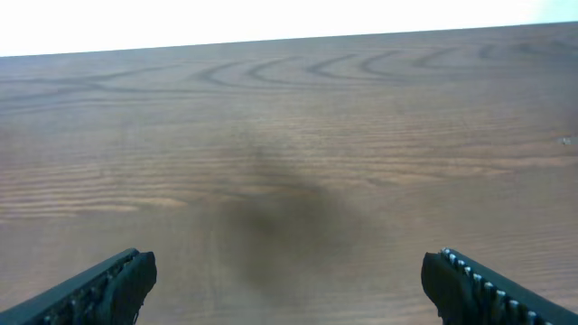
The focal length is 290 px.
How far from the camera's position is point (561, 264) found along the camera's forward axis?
33.6 centimetres

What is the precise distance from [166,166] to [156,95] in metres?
0.15

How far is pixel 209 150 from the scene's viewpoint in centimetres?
42.4

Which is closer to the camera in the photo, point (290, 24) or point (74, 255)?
point (74, 255)

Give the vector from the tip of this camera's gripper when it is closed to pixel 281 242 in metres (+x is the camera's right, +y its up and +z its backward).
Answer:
(-0.011, -0.061, -0.254)

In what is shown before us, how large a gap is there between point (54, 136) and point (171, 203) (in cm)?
23.0

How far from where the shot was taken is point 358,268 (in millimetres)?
332

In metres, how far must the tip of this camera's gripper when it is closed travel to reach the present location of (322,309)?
0.25

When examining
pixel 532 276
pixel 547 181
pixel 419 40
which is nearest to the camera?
pixel 532 276

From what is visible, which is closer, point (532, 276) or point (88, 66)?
point (532, 276)

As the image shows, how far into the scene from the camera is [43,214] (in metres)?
0.37

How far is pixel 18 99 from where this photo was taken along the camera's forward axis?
0.48m

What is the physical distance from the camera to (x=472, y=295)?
78 mm

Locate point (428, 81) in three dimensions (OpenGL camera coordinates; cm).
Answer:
(24.1, 14.3, -51.3)

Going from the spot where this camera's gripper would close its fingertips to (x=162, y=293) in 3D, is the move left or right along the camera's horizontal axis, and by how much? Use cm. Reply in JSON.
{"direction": "left", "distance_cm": 13.9}

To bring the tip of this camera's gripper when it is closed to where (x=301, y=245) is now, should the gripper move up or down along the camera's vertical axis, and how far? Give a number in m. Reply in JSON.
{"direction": "down", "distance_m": 0.063}

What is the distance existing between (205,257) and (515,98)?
0.55m

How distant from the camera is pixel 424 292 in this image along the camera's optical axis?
318 mm

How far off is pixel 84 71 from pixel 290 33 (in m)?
0.38

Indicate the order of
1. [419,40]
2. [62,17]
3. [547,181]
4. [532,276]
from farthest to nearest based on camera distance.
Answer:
[419,40]
[62,17]
[547,181]
[532,276]

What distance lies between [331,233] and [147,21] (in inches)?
19.11

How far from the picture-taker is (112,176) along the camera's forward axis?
1.307 ft

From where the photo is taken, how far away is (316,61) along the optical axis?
0.54 metres

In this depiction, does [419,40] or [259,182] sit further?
[419,40]

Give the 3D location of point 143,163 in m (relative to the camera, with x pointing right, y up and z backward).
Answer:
(-0.208, -0.001, -0.410)

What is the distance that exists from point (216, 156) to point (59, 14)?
0.38 meters

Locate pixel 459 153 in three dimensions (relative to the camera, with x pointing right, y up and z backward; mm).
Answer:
(244, 13, -424)
